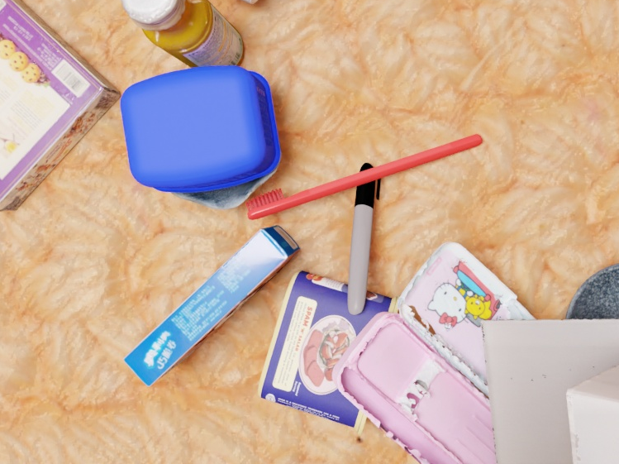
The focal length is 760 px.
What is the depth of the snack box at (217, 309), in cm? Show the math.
Opposite edges: (136, 375), (287, 232)
Physical size ≈ 17.2 cm
Size in pixels = √((287 − 136)² + (375 − 232)²) = 208 px
Depth = focal length × physical size ÷ size in pixels = 760 × 17.2 ÷ 208 = 62.8 cm
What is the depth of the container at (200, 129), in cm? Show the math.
Opposite edges: (123, 129), (277, 129)
Physical size ≈ 12.1 cm
Size in pixels = 277 − 123 = 154 px
Depth = focal length × physical size ÷ size in pixels = 760 × 12.1 ÷ 154 = 59.7 cm
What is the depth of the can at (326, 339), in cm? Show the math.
Opposite edges: (343, 282), (304, 412)
Physical size ≈ 11.4 cm
Size in pixels = √((343 − 304)² + (412 − 282)²) = 136 px
Depth = focal length × physical size ÷ size in pixels = 760 × 11.4 ÷ 136 = 63.7 cm
